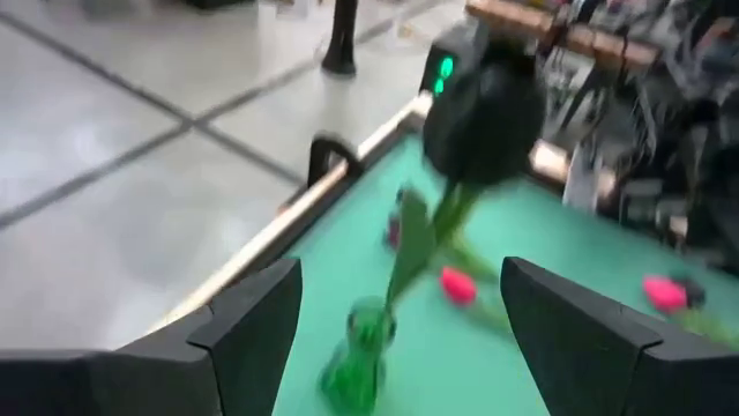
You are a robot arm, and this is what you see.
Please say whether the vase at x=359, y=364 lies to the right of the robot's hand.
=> no
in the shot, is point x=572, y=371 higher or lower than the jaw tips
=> In the shot, point x=572, y=371 appears lower than the jaw tips.
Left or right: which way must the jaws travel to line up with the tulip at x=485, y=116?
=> That's right.
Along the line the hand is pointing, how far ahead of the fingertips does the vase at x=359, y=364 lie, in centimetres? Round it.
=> Around 15 cm to go.
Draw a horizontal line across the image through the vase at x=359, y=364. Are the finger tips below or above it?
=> In the image, the finger tips are above the vase at x=359, y=364.
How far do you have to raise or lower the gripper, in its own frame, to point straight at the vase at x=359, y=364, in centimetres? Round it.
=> It's 17 cm down in the gripper's frame.
